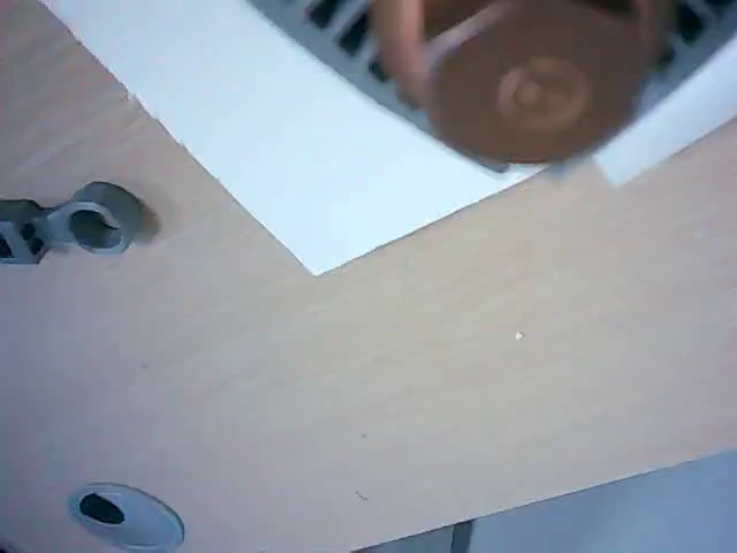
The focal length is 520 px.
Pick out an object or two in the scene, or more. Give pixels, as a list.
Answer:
- bolt [531,76]

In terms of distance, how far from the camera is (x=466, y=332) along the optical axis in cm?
24.8
